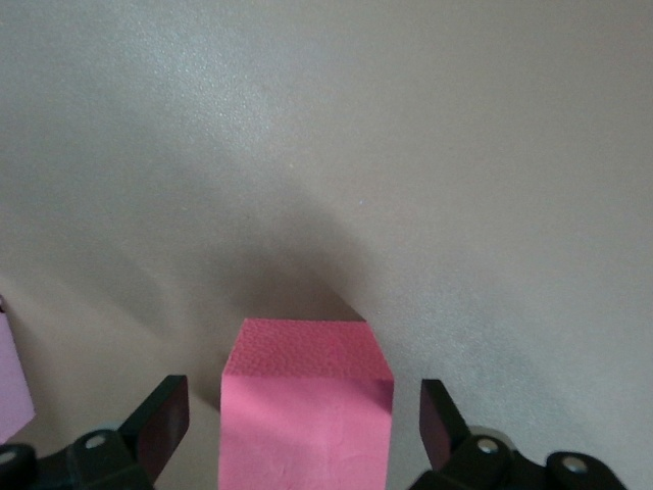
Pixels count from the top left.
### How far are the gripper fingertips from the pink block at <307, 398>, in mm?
30 millimetres

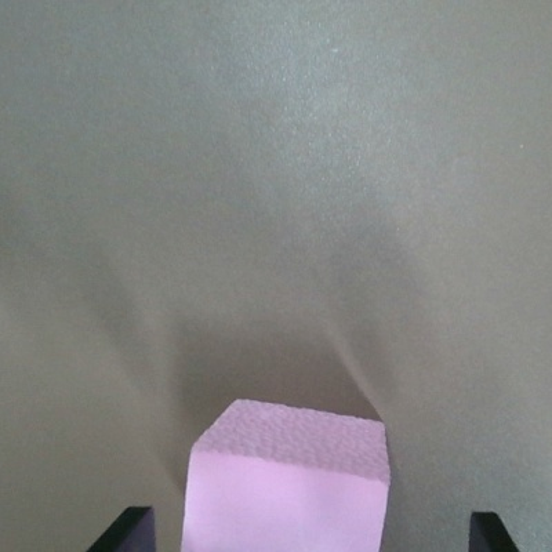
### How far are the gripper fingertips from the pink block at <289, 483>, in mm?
21 millimetres

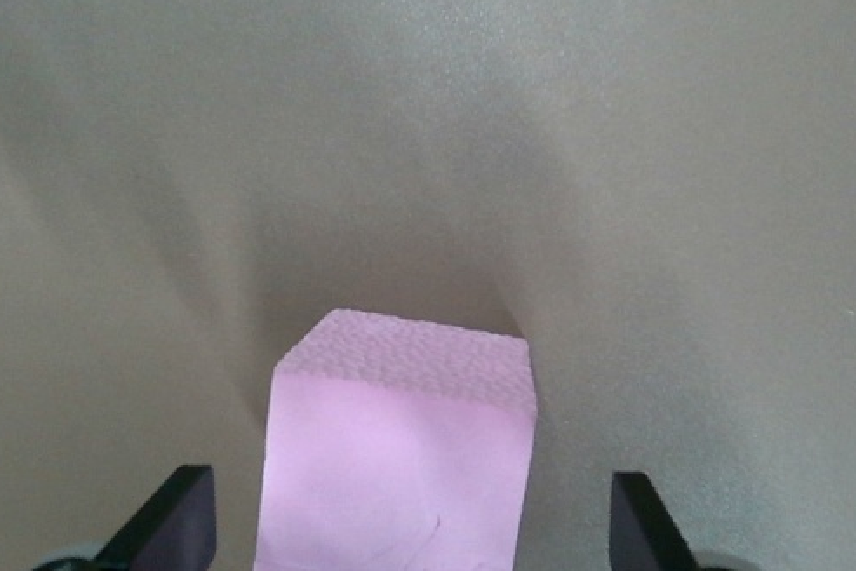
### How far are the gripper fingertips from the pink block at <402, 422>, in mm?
28 millimetres

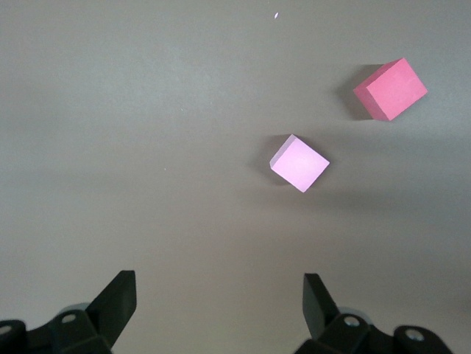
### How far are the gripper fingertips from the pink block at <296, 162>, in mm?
293 millimetres

